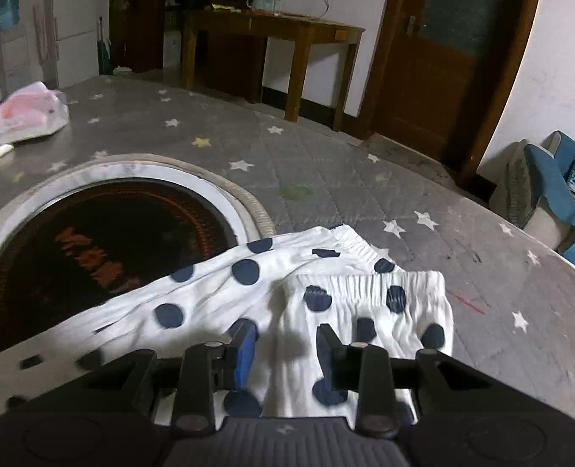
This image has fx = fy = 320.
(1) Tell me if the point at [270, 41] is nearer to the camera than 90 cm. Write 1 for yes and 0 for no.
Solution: 0
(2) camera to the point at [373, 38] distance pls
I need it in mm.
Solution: 1698 mm
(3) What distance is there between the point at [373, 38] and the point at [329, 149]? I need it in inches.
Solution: 70.7 in
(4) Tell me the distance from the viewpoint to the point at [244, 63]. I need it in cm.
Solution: 226.4 cm
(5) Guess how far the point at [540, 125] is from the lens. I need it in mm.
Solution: 1359 mm
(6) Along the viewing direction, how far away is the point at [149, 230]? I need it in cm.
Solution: 25.8 cm
